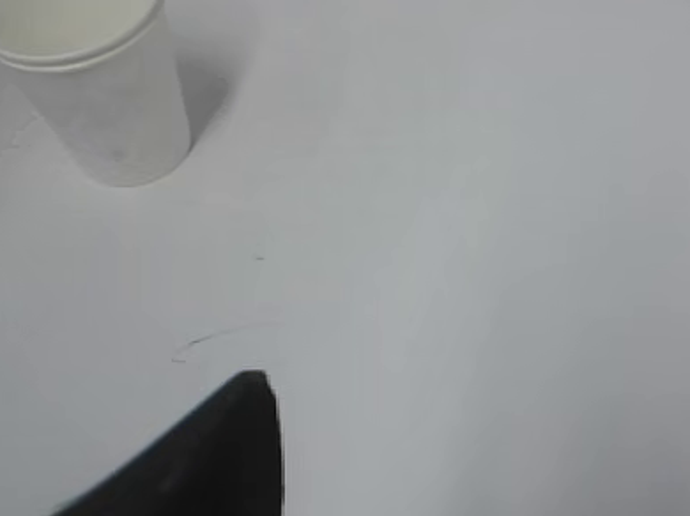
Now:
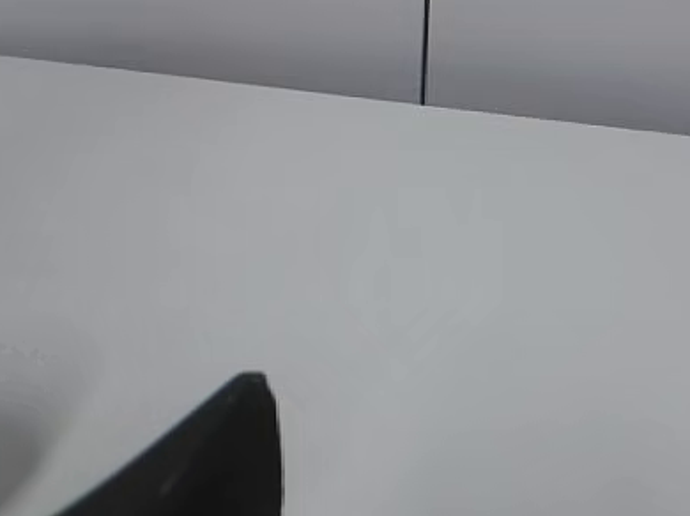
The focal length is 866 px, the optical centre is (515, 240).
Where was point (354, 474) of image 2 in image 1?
[470, 105]
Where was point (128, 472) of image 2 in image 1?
on the gripper
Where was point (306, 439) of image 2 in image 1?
[430, 79]
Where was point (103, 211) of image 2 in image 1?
out of view
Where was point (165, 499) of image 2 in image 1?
on the gripper
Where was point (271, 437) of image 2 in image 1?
on the gripper
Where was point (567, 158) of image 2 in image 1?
out of view
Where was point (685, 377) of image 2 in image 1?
out of view
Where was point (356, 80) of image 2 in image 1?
out of view
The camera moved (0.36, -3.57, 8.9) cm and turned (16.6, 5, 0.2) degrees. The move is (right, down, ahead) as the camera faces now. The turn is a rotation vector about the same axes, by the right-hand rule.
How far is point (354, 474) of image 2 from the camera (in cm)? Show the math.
In image 1: (470, 105)
Lens distortion: small
Without the rotation = (470, 105) rotated by (-16.6, -5, -0.2) degrees = (393, 358)
Parallax in y = 358 - 474 = -116 px
Pixels from centre = 358 - 240 = 118 px
Depth = (focal length · move down - pixels from centre · move ahead) / parallax = (866 · (-3.57) - 118 · 8.9) / (-116) = (-3091.62 - 1050.2) / (-116) = -4141.82 / (-116) = 35.7 cm
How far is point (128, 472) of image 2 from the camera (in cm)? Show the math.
In image 1: it moves with the camera, so can't triangulate
Estimated depth ≈ 9.1 cm
